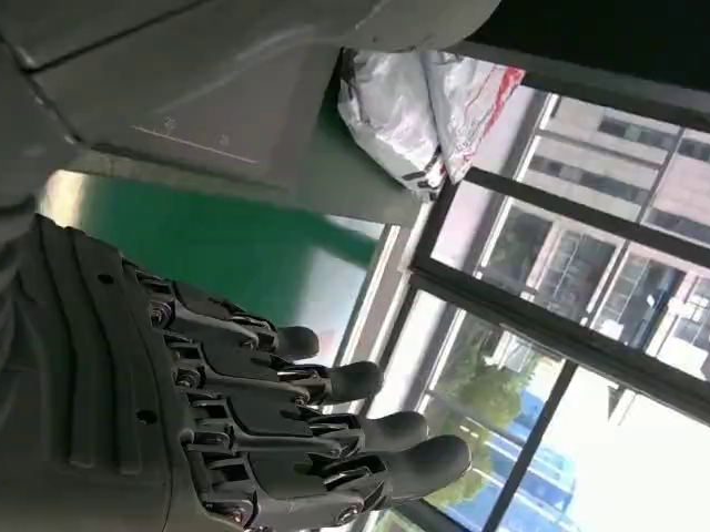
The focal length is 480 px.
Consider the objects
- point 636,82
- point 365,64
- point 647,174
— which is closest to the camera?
point 636,82

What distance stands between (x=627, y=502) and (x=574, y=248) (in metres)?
1.257

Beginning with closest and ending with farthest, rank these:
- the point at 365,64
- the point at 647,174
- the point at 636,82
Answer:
the point at 636,82, the point at 365,64, the point at 647,174

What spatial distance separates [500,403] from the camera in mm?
2569

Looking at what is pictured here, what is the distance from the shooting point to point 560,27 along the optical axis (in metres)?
0.303

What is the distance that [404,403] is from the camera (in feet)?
9.256

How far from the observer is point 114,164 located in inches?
12.51

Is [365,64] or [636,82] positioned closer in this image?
[636,82]

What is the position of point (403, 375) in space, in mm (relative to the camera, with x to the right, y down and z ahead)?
(286, 646, 2833)

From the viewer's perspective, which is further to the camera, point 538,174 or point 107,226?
point 538,174

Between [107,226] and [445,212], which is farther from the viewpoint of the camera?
[445,212]

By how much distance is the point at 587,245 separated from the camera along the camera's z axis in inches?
96.35

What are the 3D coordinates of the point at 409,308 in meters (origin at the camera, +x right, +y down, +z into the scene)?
(0.326, 0.253, 2.845)

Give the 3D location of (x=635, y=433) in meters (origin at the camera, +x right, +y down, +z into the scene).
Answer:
(1.346, 0.808, 2.270)

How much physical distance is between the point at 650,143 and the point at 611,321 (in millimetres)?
914

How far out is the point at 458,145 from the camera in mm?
592

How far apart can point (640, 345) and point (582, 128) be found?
1153 millimetres

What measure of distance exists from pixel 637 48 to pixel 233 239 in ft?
1.218

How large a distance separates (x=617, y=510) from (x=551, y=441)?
1.354 ft

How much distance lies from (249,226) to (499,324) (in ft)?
7.514

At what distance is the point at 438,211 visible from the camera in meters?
2.803

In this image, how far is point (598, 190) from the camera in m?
2.453

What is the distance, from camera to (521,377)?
2525mm
